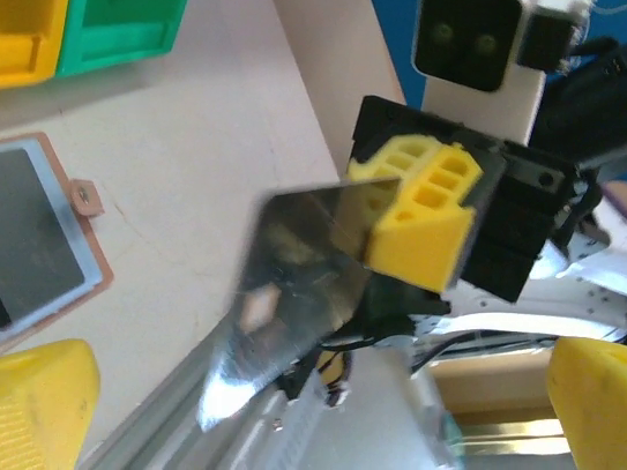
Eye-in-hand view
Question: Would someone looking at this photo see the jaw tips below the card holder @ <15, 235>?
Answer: yes

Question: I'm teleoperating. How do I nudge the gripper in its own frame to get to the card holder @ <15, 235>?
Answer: 0.161 metres left / 0.052 metres down / 0.135 metres forward

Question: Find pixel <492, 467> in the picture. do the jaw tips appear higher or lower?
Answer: higher

